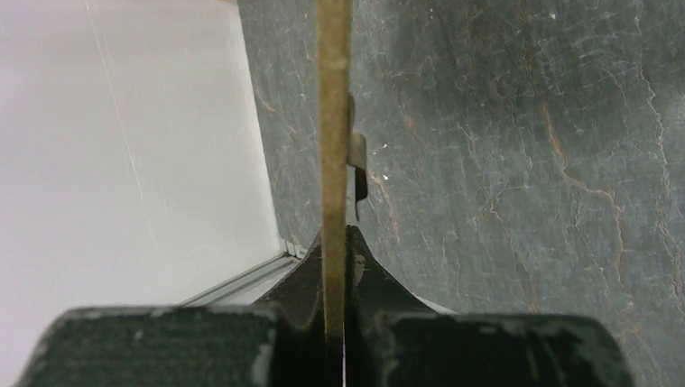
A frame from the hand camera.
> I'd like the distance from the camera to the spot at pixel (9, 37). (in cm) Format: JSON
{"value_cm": 52.3}
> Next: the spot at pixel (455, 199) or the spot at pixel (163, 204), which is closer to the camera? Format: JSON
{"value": "spot at pixel (455, 199)"}
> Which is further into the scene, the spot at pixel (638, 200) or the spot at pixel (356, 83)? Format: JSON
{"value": "spot at pixel (356, 83)"}
